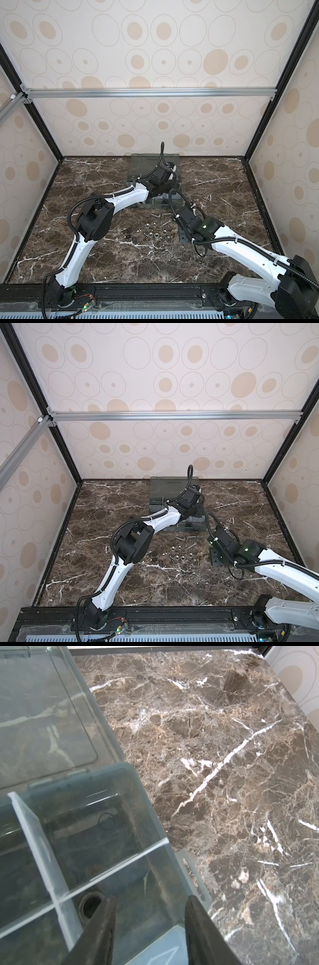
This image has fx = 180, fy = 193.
| the black nut at pixel <90, 903> offset left or right of the gripper | left by 0.05 meters |
